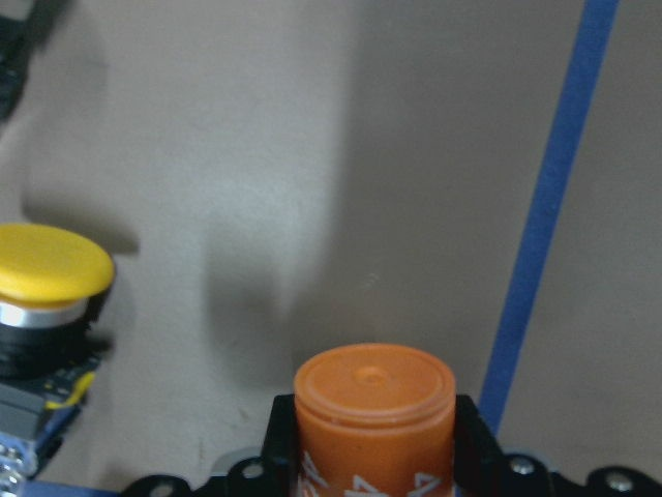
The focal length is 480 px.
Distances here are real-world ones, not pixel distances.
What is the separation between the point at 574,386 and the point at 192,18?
0.589 feet

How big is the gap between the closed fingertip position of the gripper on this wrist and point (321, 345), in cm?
3.1

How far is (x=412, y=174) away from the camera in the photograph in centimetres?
15.5

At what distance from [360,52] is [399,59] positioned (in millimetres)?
12

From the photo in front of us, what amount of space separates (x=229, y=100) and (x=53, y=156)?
0.058 m

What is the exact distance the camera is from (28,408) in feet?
0.451

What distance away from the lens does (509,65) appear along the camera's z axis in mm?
148

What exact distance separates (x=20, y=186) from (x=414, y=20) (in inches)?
5.23

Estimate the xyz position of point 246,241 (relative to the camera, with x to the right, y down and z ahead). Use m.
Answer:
(-0.029, -0.003, 0.158)

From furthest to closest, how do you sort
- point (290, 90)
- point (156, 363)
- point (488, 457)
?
point (156, 363) > point (290, 90) > point (488, 457)

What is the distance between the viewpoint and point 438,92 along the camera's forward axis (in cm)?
14.9

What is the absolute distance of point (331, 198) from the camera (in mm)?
156

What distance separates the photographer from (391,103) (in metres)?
0.149

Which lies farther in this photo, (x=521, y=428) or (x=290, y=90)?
(x=521, y=428)

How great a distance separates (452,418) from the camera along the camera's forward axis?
12.5 centimetres

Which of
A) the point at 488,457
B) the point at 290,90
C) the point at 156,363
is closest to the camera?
the point at 488,457

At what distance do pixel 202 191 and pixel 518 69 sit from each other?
0.106 meters

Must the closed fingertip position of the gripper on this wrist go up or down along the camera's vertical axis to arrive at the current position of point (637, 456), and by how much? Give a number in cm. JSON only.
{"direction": "down", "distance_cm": 2.2}

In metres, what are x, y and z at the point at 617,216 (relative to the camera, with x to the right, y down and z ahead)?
(0.095, -0.011, 0.161)

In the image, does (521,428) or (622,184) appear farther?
(521,428)

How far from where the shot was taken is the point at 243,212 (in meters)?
0.156

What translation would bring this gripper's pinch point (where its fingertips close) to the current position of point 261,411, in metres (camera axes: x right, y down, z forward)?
(-0.039, 0.001, 0.014)

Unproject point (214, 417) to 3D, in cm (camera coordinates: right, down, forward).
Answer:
(-4.3, 6.1, 17.4)

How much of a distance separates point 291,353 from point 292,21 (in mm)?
108

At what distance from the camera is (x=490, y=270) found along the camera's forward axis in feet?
0.538

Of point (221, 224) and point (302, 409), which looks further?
point (221, 224)

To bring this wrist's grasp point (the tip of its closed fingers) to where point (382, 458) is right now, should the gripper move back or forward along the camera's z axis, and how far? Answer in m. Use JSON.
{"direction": "back", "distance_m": 0.046}
